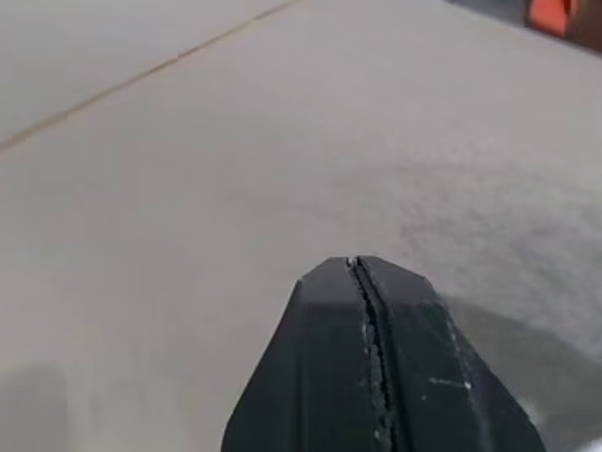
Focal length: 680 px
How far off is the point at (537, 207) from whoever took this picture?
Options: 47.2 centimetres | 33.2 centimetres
33.2 centimetres

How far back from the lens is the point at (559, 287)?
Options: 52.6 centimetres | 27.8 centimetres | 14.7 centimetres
27.8 centimetres

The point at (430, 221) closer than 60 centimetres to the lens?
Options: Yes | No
Yes

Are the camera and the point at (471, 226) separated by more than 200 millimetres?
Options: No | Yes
Yes

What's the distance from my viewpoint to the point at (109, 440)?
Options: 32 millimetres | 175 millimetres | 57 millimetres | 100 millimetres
175 millimetres

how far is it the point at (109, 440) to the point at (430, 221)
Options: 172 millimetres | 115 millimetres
172 millimetres

